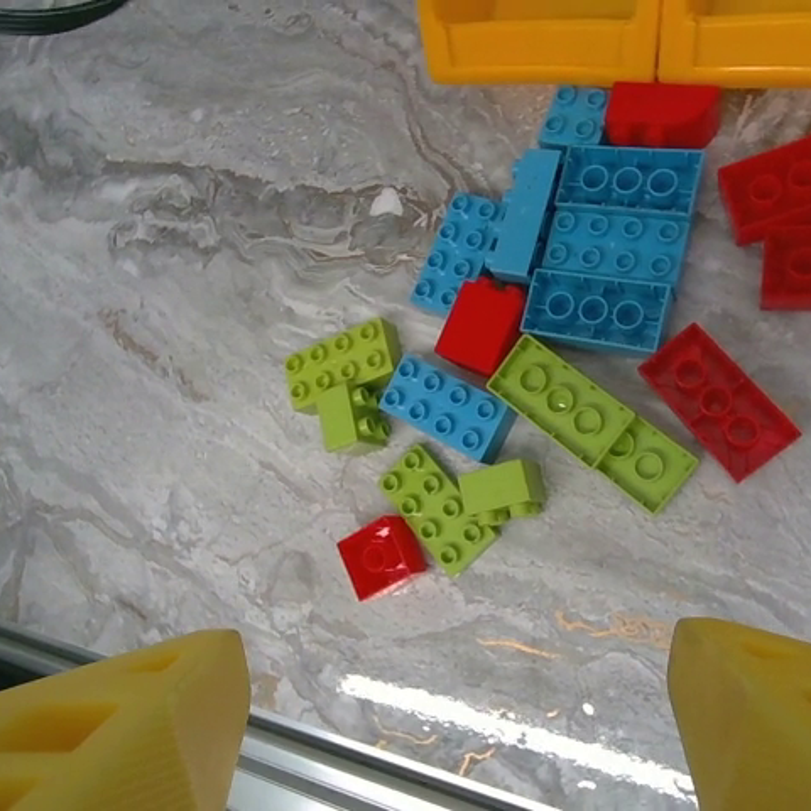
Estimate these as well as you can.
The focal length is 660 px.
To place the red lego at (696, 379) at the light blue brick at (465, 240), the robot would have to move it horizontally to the left in the image.
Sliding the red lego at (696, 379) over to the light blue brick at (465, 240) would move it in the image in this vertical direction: up.
